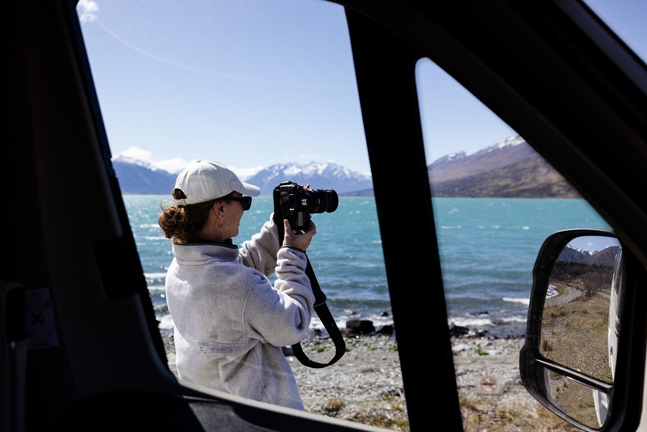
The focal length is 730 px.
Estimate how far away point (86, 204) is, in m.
1.881
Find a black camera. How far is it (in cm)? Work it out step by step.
Pixel: (301, 203)
Endpoints: (274, 205), (338, 201)
Size in the image = √((338 - 274)² + (205 - 201)²) = 64 px
Actual size ≈ 19.7 cm
Depth = focal length × actual size / size in the image = 730 × 19.7 / 64 = 224.7 cm
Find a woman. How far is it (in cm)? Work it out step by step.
Pixel: (234, 289)
Endpoints: (202, 160), (264, 401)
Size in the image = √((264 - 202)² + (401 - 160)²) = 249 px
Actual size ≈ 75.8 cm
Depth = focal length × actual size / size in the image = 730 × 75.8 / 249 = 222.2 cm
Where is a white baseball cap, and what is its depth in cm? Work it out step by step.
Pixel: (209, 183)
Endpoints: (175, 182), (260, 189)
Size in the image = √((260 - 175)² + (189 - 182)²) = 85 px
Actual size ≈ 26.9 cm
Depth = focal length × actual size / size in the image = 730 × 26.9 / 85 = 231.0 cm
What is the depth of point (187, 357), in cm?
220.5
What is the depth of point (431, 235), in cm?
191.8
